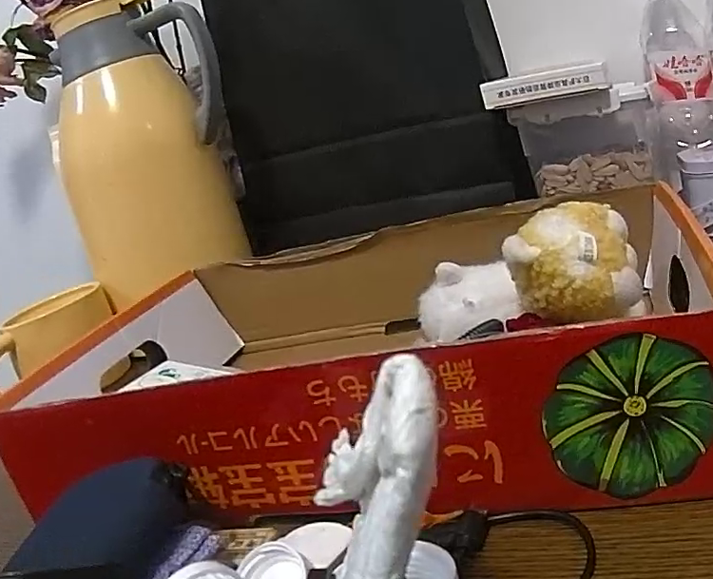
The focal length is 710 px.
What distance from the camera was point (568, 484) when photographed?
0.750 ft

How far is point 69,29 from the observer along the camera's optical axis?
1.807ft

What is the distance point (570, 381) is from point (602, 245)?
99mm

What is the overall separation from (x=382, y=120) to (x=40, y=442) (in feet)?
1.385

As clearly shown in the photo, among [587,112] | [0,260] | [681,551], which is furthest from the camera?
[0,260]

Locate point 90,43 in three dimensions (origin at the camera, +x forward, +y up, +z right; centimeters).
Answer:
(55.0, 21.8, -22.2)

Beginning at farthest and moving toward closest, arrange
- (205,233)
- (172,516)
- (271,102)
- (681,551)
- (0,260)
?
(0,260) → (271,102) → (205,233) → (172,516) → (681,551)

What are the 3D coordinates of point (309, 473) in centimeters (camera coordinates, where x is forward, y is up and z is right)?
(25.7, -6.8, -1.8)

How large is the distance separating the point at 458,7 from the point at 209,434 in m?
0.435

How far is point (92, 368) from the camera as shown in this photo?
0.386 m

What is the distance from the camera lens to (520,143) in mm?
584

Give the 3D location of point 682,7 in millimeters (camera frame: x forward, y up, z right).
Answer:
(566, 271, 292)

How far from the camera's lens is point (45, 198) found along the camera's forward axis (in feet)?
3.072

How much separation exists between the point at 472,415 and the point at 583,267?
9.8cm

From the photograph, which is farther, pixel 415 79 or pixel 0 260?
pixel 0 260

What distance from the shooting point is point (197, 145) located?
0.578m

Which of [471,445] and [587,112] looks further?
[587,112]

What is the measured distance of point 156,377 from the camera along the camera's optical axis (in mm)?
347

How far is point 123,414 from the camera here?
273 mm

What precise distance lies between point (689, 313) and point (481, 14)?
46.8 centimetres

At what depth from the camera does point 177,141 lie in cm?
56.4

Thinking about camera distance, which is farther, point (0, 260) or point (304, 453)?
point (0, 260)

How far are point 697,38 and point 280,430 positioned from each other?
0.543 m
